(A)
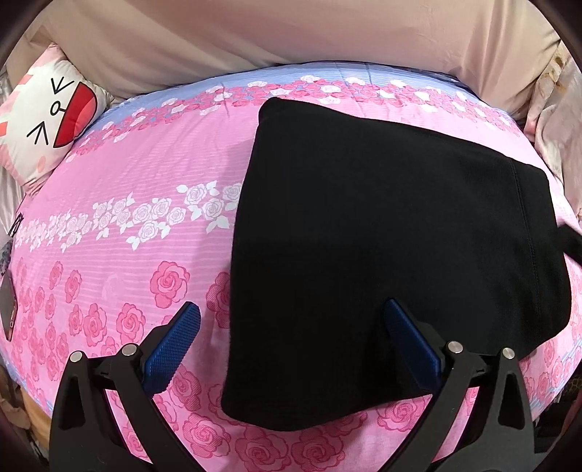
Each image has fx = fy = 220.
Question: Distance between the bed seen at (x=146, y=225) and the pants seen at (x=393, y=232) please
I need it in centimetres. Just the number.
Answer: 20.9

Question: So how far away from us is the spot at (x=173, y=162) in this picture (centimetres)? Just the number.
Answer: 23.4

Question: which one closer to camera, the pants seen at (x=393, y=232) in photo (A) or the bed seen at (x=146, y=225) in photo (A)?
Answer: pants

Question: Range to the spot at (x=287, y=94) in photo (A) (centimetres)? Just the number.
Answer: 31.9

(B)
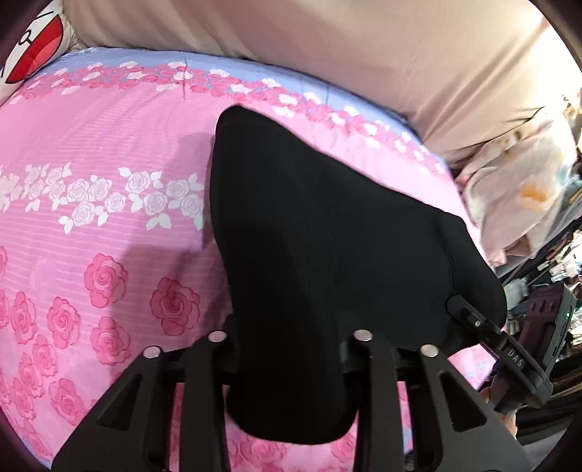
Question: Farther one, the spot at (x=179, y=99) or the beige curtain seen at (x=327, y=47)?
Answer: beige curtain seen at (x=327, y=47)

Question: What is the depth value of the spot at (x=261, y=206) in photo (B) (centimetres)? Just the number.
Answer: 11.7

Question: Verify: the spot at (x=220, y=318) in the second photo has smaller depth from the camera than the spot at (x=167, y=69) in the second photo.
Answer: yes

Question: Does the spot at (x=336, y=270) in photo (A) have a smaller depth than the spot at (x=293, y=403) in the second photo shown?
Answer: no

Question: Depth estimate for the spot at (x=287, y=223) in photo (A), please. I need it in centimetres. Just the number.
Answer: 12.6

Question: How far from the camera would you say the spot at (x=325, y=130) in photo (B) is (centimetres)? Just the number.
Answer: 33.7

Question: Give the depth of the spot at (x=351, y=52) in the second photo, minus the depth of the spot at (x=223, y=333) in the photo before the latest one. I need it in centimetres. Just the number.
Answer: 17.9

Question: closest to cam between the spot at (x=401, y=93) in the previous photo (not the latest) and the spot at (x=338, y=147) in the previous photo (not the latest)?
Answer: spot at (x=338, y=147) in the previous photo (not the latest)

